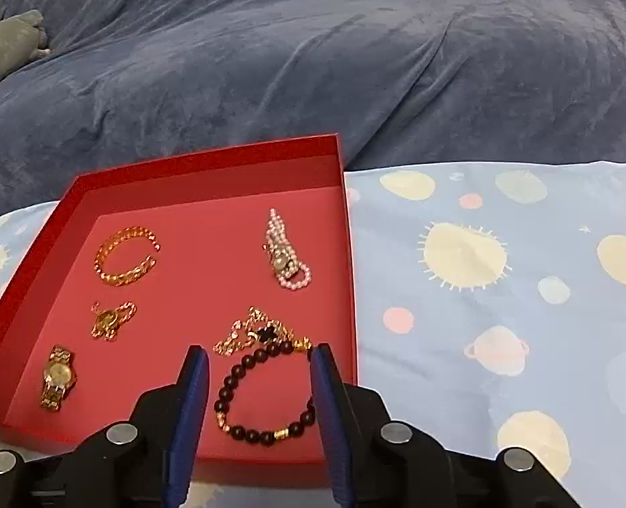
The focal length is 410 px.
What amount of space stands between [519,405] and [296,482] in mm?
126

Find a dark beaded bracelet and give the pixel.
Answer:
[265, 403]

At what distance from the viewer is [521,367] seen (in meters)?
0.21

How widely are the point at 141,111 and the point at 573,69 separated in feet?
2.88

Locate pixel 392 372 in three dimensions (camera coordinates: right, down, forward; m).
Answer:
(0.046, 0.067, 0.225)

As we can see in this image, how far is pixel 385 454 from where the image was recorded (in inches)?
2.93

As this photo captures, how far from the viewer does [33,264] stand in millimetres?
265

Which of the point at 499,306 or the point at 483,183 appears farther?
the point at 483,183

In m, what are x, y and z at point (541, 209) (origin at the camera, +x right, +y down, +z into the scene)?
(0.190, -0.035, 0.302)

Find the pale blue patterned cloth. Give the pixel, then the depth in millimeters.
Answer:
[560, 349], 216 millimeters

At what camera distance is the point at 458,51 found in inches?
26.21

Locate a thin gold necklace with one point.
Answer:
(258, 332)

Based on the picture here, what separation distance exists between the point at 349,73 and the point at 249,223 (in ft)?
1.60

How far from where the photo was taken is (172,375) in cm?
23.5

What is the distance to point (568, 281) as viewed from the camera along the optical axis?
0.819 ft

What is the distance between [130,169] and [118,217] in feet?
0.17

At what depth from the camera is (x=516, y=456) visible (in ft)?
0.23

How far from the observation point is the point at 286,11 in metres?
0.80

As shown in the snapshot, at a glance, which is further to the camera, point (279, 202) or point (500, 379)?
point (279, 202)

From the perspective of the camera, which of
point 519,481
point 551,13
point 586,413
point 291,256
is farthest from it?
point 551,13
